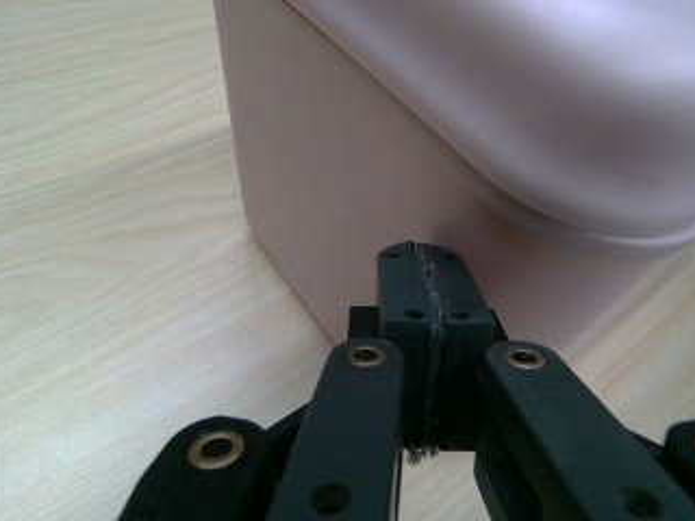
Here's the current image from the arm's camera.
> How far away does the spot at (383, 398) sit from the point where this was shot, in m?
approximately 0.063 m
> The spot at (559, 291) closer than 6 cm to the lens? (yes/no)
no
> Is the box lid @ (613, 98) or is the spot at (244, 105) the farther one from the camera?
the spot at (244, 105)
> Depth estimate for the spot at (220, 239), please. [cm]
approximately 22.7 cm
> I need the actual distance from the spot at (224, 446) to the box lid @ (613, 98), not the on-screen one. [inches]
approximately 2.7 in
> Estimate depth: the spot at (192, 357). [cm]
approximately 19.0 cm
